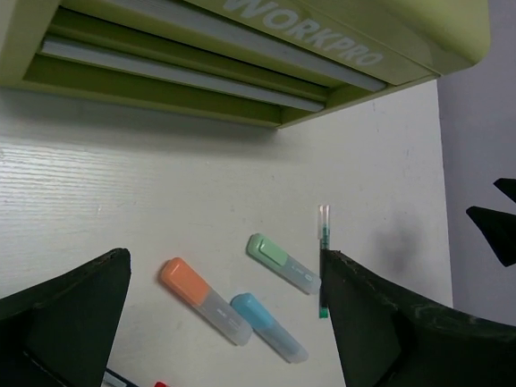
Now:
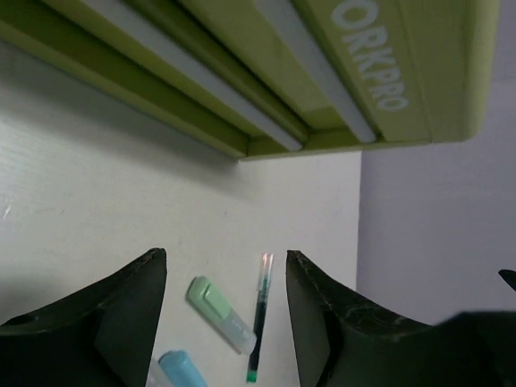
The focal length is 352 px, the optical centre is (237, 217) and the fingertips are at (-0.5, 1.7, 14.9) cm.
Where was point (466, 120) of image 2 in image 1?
[460, 49]
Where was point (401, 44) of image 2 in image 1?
[332, 23]
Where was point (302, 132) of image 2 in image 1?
[319, 94]
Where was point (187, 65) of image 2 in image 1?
[190, 78]
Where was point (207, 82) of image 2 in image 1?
[212, 84]
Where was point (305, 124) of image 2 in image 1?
[321, 86]
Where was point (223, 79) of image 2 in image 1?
[223, 77]
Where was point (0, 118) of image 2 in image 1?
[82, 149]
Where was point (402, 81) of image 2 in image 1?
[361, 44]
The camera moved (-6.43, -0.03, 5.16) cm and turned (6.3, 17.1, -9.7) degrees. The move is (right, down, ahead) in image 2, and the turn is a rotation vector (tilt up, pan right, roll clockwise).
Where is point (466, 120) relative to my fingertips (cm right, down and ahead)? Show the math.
Same point in image 1: (460, 49)
Lens distortion: small
Without the rotation = (460, 49) rotated by (-6.3, -17.1, 9.7) degrees = (345, 137)
Parallax in x = 345 − 466 = -121 px
Pixels from centre = 345 − 237 = 108 px
Depth = (focal length × move right − pixels from centre × move ahead) ÷ parallax = (352 × (-6.43) − 108 × 5.16) ÷ (-121) = (-2263.36 − 557.28) ÷ (-121) = -2820.64 ÷ (-121) = 23.3 cm
Right of the camera ≈ 15.4 cm
Down from the camera ≈ -6.6 cm
From the fingertips = (right, down, depth) − fingertips = (15.4, -6.6, 23.3) − (-0.5, 1.7, 14.9) = (15.9, -8.3, 8.4) cm
If I closed now, would that point be between the fingertips? no
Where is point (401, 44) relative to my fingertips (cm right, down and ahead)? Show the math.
Same point in image 1: (332, 23)
Lens distortion: small
Without the rotation = (332, 23) rotated by (-6.3, -17.1, 9.7) degrees = (248, 86)
Parallax in x = 248 − 401 = -153 px
Pixels from centre = 248 − 237 = 11 px
Depth = (focal length × move right − pixels from centre × move ahead) ÷ parallax = (352 × (-6.43) − 11 × 5.16) ÷ (-153) = (-2263.36 − 56.76) ÷ (-153) = -2320.12 ÷ (-153) = 15.2 cm
Right of the camera ≈ 7.2 cm
Down from the camera ≈ -7.6 cm
From the fingertips = (right, down, depth) − fingertips = (7.2, -7.6, 15.2) − (-0.5, 1.7, 14.9) = (7.7, -9.3, 0.3) cm
If I closed now, would that point be between the fingertips? no
